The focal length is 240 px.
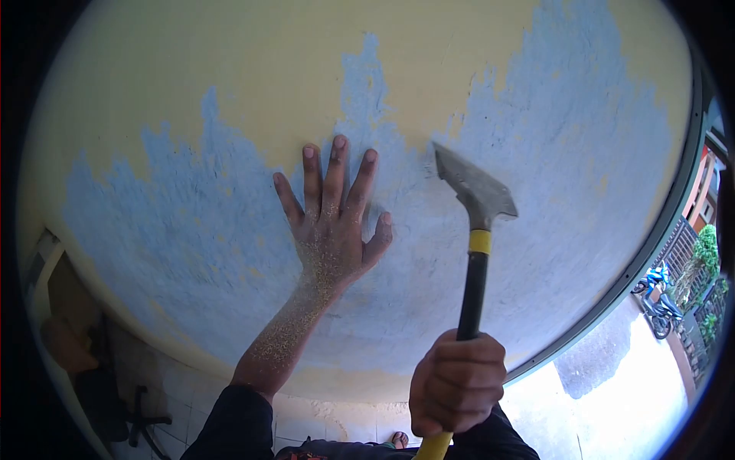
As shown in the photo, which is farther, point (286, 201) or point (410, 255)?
point (410, 255)

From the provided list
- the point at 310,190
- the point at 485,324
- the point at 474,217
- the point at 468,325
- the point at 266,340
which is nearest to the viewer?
the point at 468,325

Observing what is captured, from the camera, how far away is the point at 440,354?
0.15 metres

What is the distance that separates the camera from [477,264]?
0.595 feet

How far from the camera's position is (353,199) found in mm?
231

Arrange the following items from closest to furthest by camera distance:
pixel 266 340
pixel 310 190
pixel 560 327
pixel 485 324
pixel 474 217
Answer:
pixel 474 217
pixel 310 190
pixel 266 340
pixel 485 324
pixel 560 327

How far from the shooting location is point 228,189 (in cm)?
23.8

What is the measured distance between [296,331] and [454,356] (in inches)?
8.27

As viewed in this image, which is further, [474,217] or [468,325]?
[474,217]

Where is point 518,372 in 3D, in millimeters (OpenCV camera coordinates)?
(762, 796, 901)

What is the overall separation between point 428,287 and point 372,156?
0.24m

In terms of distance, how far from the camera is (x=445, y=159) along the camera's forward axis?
0.667 ft

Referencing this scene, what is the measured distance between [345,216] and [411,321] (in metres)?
0.29

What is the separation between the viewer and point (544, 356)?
31.17 inches

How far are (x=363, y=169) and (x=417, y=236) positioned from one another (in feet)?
0.38

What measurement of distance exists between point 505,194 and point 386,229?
13.4 centimetres

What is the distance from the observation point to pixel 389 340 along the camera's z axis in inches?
19.00

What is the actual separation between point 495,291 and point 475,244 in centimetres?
26.4

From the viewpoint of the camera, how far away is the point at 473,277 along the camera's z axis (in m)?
0.18

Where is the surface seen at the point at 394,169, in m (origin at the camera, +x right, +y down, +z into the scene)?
(0.019, -0.056, 0.237)

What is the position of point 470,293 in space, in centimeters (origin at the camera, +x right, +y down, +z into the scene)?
(7.7, 5.7, 17.7)

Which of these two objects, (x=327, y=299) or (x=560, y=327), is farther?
(x=560, y=327)

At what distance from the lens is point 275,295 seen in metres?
0.36
